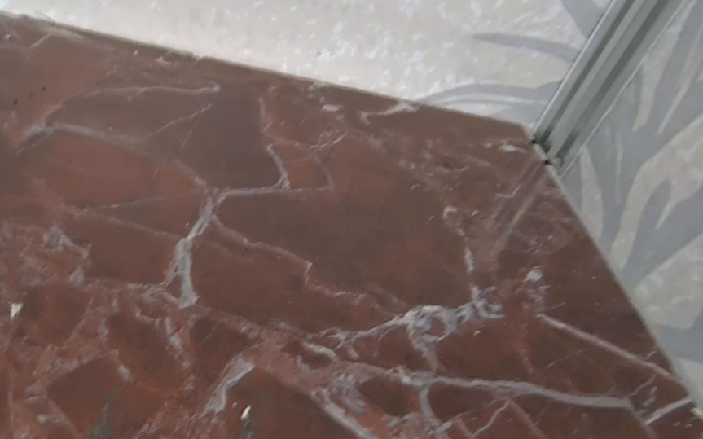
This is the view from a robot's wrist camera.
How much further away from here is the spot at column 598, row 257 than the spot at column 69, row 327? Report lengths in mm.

174 mm.

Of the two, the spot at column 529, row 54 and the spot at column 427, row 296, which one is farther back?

The spot at column 529, row 54 lies farther out.

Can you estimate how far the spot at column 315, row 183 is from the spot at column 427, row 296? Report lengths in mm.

Approximately 95 mm.

